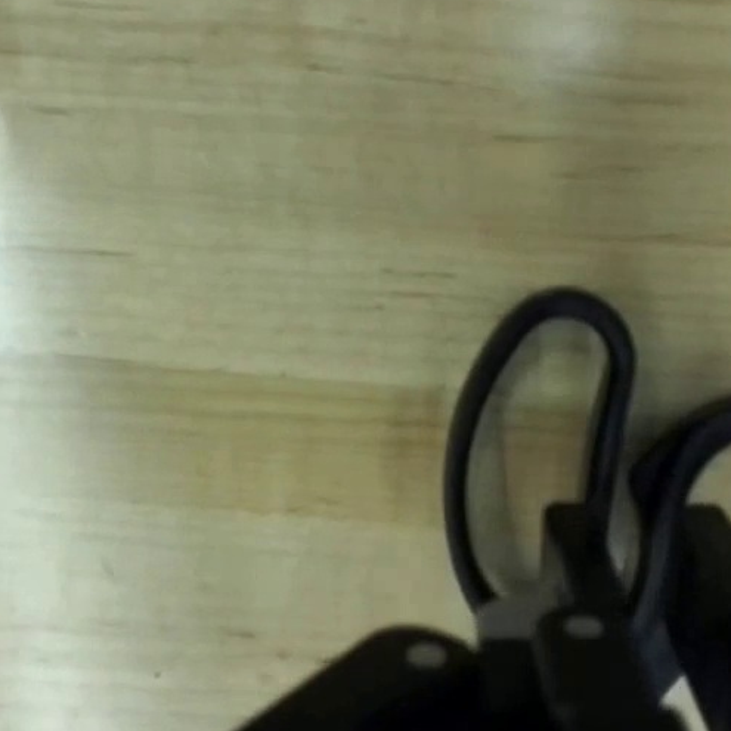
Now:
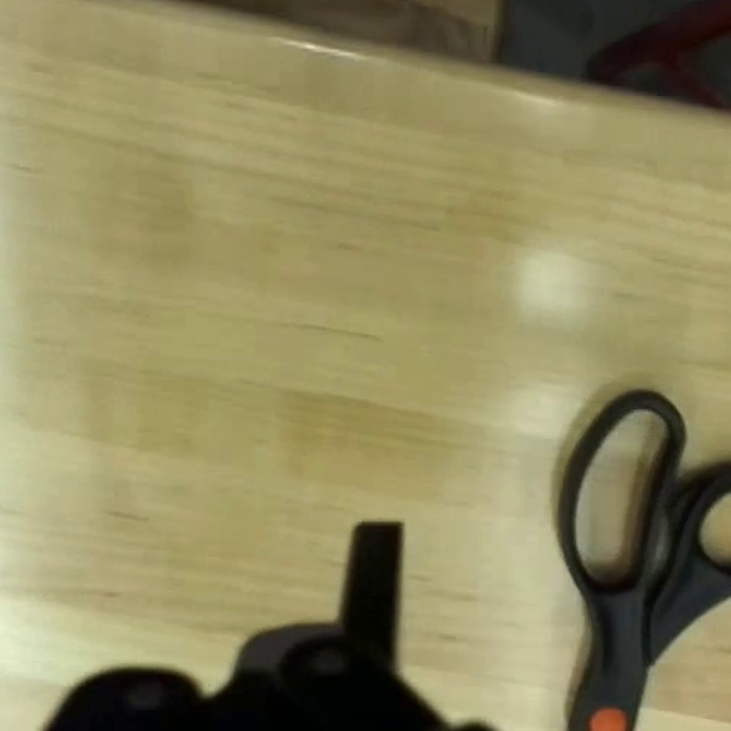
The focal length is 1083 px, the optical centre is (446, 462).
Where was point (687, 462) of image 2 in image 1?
[647, 405]
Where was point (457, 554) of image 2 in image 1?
[304, 588]
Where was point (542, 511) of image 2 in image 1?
[430, 507]
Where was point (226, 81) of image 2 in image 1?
out of view
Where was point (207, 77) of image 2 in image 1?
out of view
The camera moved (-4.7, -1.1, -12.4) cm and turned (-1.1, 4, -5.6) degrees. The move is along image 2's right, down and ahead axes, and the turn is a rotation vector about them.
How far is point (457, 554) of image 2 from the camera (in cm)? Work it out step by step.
Same point in image 1: (304, 588)
Lens distortion: small
Without the rotation = (304, 588) rotated by (1.1, -4, 5.6) degrees = (216, 550)
Disparity in x = 216 - 457 = -241 px
Pixels from centre = 216 - 446 = -230 px
Depth = (focal length · move right - pixels from centre · move ahead) / disparity = (1083 · (-4.7) - (-230) · (-12.4)) / (-241) = (-5090.1 - 2852) / (-241) = -7942.1 / (-241) = 33.0 cm
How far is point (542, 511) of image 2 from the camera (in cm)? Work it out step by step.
Same point in image 1: (430, 507)
Lens distortion: small
Without the rotation = (430, 507) rotated by (1.1, -4, 5.6) degrees = (351, 481)
Disparity in x = 351 - 542 = -191 px
Pixels from centre = 351 - 446 = -95 px
Depth = (focal length · move right - pixels from centre · move ahead) / disparity = (1083 · (-4.7) - (-95) · (-12.4)) / (-191) = (-5090.1 - 1178) / (-191) = -6268.1 / (-191) = 32.8 cm
